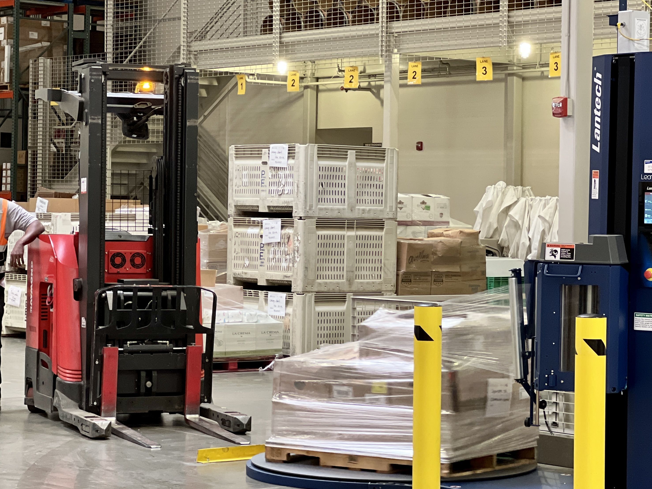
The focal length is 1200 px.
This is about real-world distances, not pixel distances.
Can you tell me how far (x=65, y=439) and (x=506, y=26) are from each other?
841 cm

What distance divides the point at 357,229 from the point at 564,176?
5.09 meters

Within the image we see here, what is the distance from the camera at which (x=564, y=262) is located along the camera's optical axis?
5679 mm

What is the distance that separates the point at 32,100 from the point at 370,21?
7348 mm

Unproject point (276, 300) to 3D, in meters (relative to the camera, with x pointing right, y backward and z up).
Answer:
(-0.49, -11.86, -0.55)

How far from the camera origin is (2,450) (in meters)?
7.54

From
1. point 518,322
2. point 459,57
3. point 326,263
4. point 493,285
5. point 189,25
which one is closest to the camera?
point 518,322

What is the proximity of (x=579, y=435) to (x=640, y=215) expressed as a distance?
118 cm

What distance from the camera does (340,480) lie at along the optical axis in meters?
6.38

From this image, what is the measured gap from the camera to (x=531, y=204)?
16.0 metres

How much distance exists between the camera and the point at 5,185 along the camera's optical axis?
22313mm

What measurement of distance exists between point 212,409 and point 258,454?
1261 mm

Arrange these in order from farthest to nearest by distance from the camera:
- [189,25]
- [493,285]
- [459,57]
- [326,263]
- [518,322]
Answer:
[189,25] > [459,57] > [493,285] > [326,263] > [518,322]

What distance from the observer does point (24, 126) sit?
25215mm

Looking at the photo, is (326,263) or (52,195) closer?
(326,263)

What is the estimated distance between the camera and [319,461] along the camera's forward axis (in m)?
6.75

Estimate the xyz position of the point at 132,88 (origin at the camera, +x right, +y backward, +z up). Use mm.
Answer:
(-3040, -18916, 2441)

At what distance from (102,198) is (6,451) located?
1857 mm

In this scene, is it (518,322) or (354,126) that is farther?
(354,126)

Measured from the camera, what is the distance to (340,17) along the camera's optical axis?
17157 millimetres

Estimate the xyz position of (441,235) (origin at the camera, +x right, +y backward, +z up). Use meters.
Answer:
(1.25, -12.99, 0.10)

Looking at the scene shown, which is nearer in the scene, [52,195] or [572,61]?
[572,61]

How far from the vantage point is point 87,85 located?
27.0 ft
